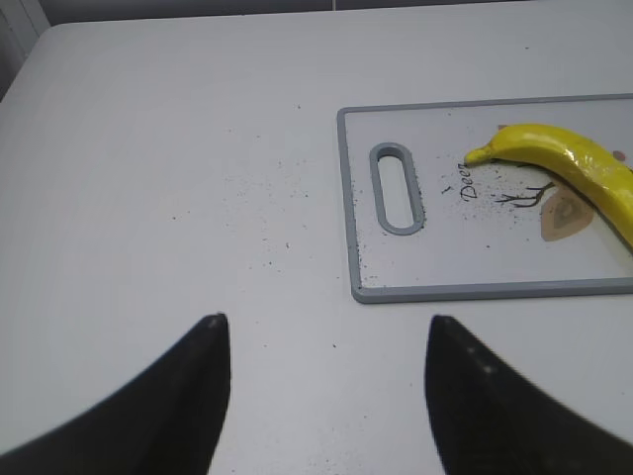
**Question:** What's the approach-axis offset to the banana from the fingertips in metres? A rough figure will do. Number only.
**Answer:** 0.31

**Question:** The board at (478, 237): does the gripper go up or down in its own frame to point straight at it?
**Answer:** down

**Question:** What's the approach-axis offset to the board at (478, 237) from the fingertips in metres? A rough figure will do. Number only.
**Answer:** 0.27

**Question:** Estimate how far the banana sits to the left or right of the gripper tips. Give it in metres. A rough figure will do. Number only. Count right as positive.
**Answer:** 0.21

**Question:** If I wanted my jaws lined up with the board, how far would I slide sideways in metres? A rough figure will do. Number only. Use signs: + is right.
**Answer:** 0.13

